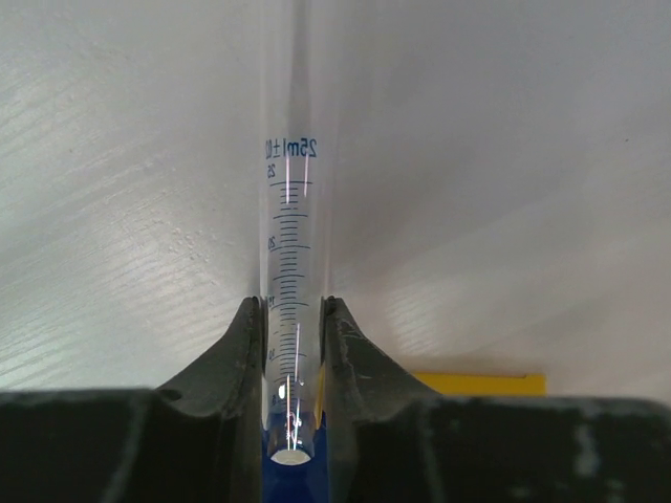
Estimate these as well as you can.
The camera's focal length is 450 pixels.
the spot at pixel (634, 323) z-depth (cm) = 17.8
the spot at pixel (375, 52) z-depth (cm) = 11.7
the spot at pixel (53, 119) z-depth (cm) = 11.4
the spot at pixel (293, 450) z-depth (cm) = 12.0
